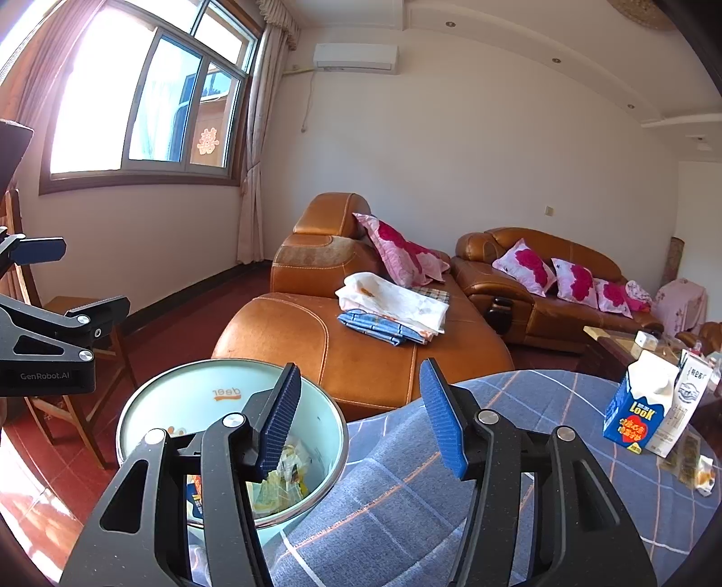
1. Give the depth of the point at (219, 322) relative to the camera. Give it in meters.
about 1.66 metres
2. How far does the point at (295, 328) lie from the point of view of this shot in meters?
about 0.88 metres
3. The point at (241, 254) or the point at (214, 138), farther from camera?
the point at (241, 254)
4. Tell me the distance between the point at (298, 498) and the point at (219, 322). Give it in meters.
about 1.63 metres
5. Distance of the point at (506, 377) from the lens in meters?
about 0.32 metres
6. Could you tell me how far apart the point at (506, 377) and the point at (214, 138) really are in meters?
about 2.61 metres
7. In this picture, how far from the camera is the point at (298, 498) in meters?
about 0.25 metres
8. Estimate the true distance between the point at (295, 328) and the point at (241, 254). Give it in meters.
about 1.88 metres
